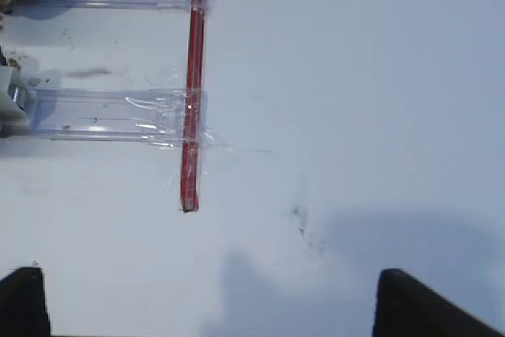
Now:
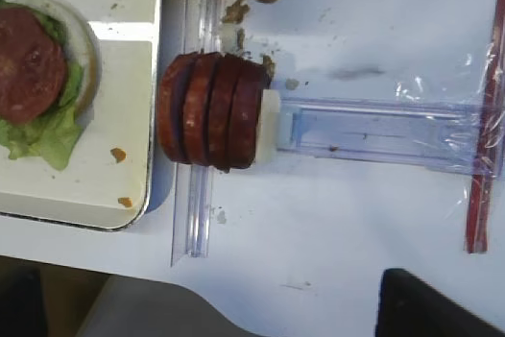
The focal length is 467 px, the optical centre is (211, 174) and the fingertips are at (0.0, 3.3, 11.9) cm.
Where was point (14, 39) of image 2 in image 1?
out of view
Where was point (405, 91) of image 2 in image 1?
[128, 86]
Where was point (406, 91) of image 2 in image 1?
[128, 86]
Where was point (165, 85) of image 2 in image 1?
out of view
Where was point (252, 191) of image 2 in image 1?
out of view
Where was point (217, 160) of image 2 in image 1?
out of view
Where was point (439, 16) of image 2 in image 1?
[151, 37]
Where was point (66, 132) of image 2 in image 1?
out of view
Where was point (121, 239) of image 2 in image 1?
out of view
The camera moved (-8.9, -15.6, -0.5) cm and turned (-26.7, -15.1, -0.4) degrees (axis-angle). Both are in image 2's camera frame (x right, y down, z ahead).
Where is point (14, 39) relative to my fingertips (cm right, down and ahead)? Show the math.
Match in image 1: out of view, so can't triangulate
Depth ≈ 30.5 cm
Right of the camera ≈ -12.7 cm
Down from the camera ≈ -8.7 cm
Offset = (right, down, depth) − fingertips = (-12.7, -8.7, 30.5) − (0.0, 3.3, 11.9) = (-12.7, -12.0, 18.6) cm
If I closed now, would that point be between the fingertips? no
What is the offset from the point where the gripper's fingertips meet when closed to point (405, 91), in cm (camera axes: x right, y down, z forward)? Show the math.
Match in image 1: (128, 86)
Lens distortion: small
Without the rotation = (128, 86) rotated by (26.7, 15.1, 0.4) degrees = (251, -181)
Disparity in y = -181 − 91 = -272 px
Pixels from centre = -181 − 174 = -355 px
Depth = (focal length × move down − pixels from centre × move ahead) / disparity = (467 × (-15.6) − (-355) × (-0.5)) / (-272) = (-7285.2 − 177.5) / (-272) = -7462.7 / (-272) = 27.4 cm
Right of the camera ≈ 11.3 cm
Down from the camera ≈ -4.8 cm
Offset = (right, down, depth) − fingertips = (11.3, -4.8, 27.4) − (0.0, 3.3, 11.9) = (11.3, -8.1, 15.5) cm
If I closed now, would that point be between the fingertips? no
